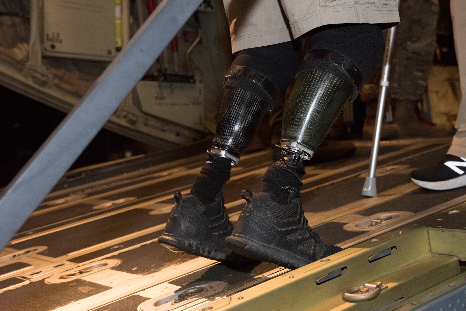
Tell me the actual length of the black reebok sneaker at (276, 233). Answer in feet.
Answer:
0.9 ft
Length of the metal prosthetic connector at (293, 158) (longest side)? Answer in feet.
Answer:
0.3 ft
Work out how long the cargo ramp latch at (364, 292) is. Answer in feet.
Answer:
0.4 ft
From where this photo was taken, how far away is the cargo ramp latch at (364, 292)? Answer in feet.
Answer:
5.1 ft
